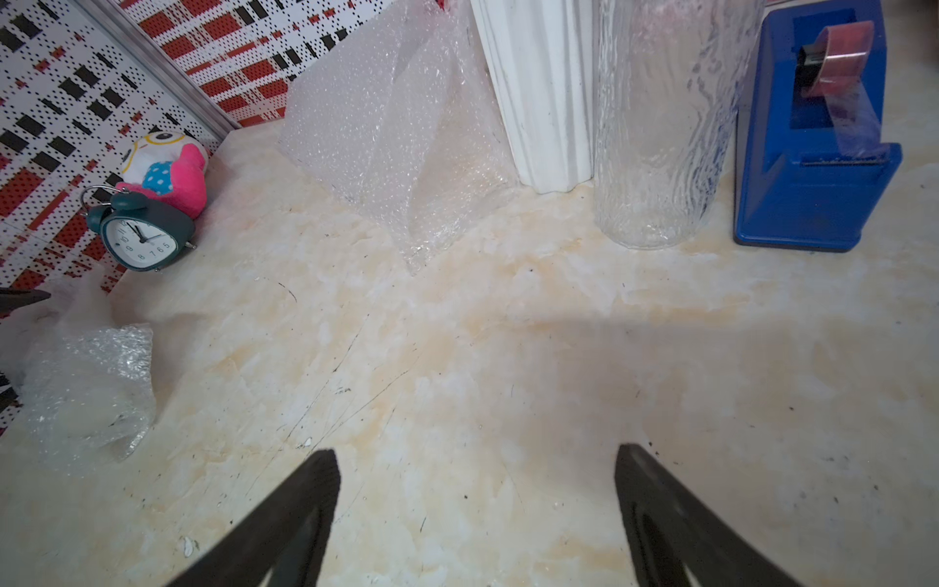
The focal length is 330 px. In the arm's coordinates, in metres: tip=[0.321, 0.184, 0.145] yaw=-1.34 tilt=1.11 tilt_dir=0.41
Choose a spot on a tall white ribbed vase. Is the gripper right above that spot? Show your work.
Tall white ribbed vase: pixel (537, 92)
Going straight down, the gripper lands at: (545, 509)
Offset right in the picture ≈ 0.037 m (measured parallel to the ground, though from here the point appears left of the landing spot)
Offset up in the picture ≈ 0.230 m
Picture right, in the arm's axes = (cos(yaw), sin(yaw)) = (cos(-1.34), sin(-1.34)) = (0.229, -0.973)
Picture up, in the arm's axes = (-sin(yaw), cos(yaw)) = (0.973, 0.229)
Move = offset right × picture right + offset up × picture up = 0.037 × (0.229, -0.973) + 0.230 × (0.973, 0.229) = (0.232, 0.017) m
New position = tip + move = (0.321, 0.184) + (0.232, 0.017) = (0.553, 0.201) m
Length of the move = √(0.232² + 0.017²) = 0.233 m
Lined up (within 0.02 m)? 0.233 ≥ 0.02, so no
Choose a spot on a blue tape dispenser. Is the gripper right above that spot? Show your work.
Blue tape dispenser: pixel (813, 152)
Going straight down, the gripper lands at: (545, 509)
Offset right in the picture ≈ 0.175 m
Offset up in the picture ≈ 0.149 m
Picture right, in the arm's axes = (cos(yaw), sin(yaw)) = (cos(-1.34), sin(-1.34)) = (0.229, -0.973)
Picture up, in the arm's axes = (-sin(yaw), cos(yaw)) = (0.973, 0.229)
Move = offset right × picture right + offset up × picture up = 0.175 × (0.229, -0.973) + 0.149 × (0.973, 0.229) = (0.185, -0.136) m
New position = tip + move = (0.321, 0.184) + (0.185, -0.136) = (0.506, 0.048) m
Length of the move = √(0.185² + (-0.136)²) = 0.230 m
Lined up (within 0.02 m)? 0.230 ≥ 0.02, so no
